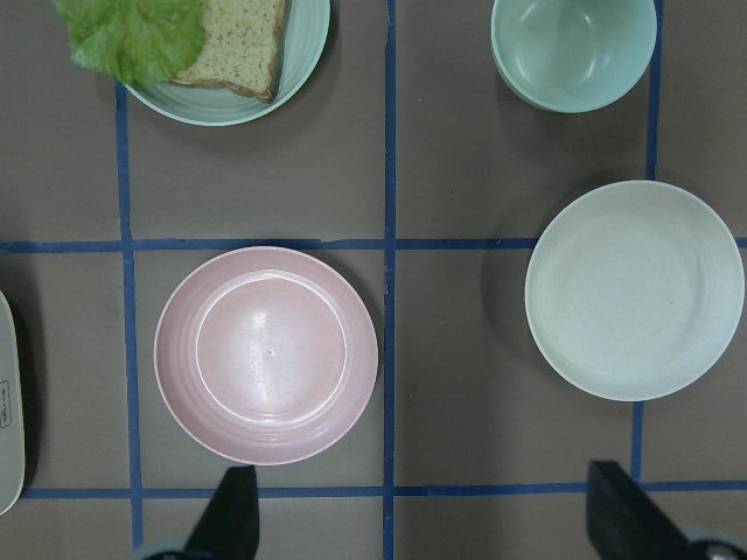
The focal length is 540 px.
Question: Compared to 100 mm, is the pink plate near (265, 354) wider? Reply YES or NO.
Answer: YES.

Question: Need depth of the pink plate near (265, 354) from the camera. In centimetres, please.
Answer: 50.9

